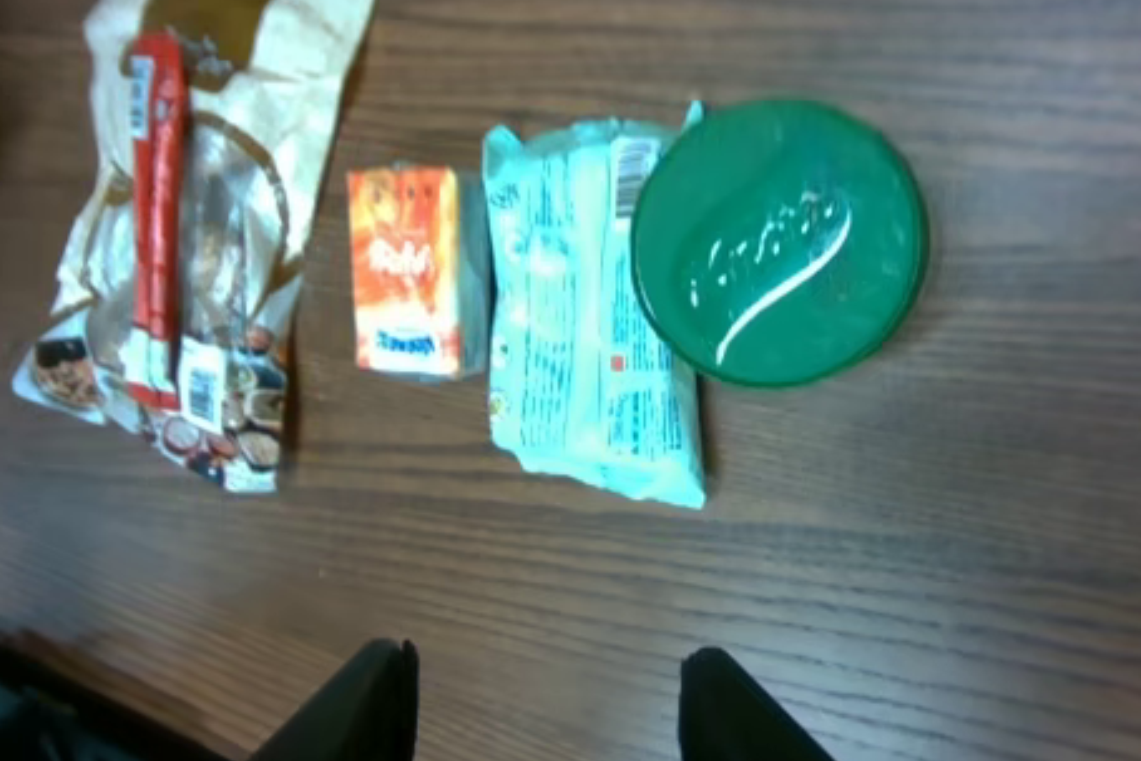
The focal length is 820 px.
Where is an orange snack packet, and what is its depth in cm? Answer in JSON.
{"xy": [418, 227], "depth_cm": 29.5}
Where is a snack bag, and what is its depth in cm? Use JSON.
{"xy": [591, 388], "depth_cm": 27.2}
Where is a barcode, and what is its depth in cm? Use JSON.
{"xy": [139, 61], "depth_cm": 33.7}
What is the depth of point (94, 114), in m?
0.389
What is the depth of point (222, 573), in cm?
40.8
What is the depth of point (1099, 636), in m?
0.234
